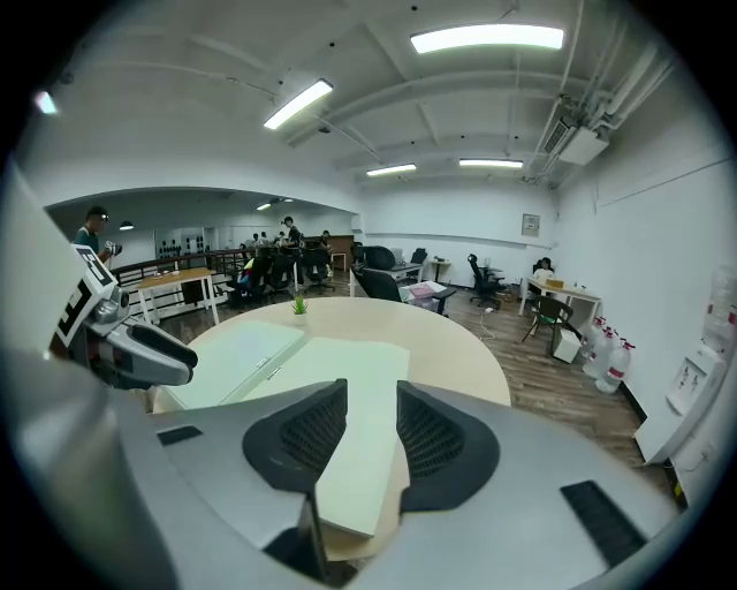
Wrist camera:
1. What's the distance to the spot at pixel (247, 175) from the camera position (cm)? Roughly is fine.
258 cm
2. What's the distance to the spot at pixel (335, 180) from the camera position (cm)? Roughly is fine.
447 cm
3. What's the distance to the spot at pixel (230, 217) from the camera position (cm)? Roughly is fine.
499 cm
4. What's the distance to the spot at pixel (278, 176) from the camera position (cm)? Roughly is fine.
312 cm
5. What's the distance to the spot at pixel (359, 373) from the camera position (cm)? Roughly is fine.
30 cm
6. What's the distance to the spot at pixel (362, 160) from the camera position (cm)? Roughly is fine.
388 cm
